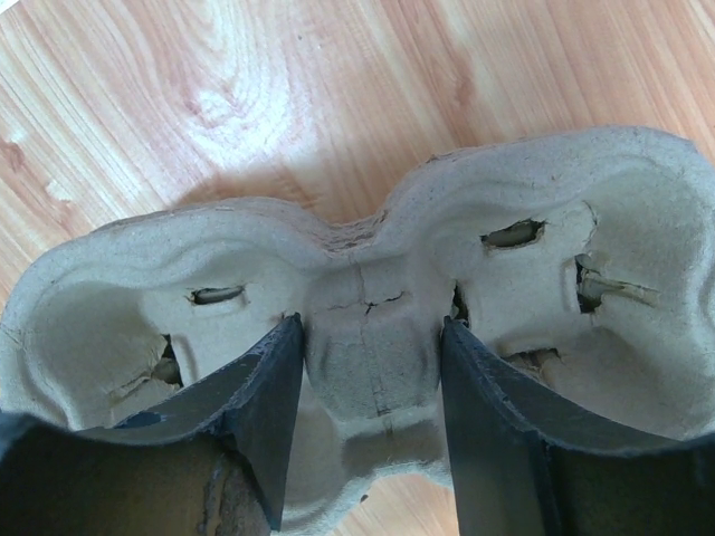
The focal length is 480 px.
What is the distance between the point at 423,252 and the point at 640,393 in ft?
0.274

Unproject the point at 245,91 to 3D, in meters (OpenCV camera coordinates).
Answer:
(-0.044, -0.070, 0.194)

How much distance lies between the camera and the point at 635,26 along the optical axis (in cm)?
18.5

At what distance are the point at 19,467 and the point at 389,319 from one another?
0.100 meters

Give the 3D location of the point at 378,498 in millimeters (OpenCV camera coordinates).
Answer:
(11, 122, 252)

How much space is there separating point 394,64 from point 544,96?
0.062m

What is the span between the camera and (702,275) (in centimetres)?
12.7

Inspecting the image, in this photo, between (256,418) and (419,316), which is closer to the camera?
(256,418)

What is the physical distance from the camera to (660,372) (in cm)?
14.4

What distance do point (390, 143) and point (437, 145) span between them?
20 mm

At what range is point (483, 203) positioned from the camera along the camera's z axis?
127 millimetres

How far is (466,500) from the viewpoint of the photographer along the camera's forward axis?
10.6 cm

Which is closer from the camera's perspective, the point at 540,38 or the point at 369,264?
the point at 369,264

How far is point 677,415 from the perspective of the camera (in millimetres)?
140

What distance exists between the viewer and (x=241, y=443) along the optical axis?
77 mm

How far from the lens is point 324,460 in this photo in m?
0.140

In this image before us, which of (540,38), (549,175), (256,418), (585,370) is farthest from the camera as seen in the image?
(540,38)

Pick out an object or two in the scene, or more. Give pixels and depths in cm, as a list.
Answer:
- grey-brown pulp cup tray [631,213]: 13.8 cm
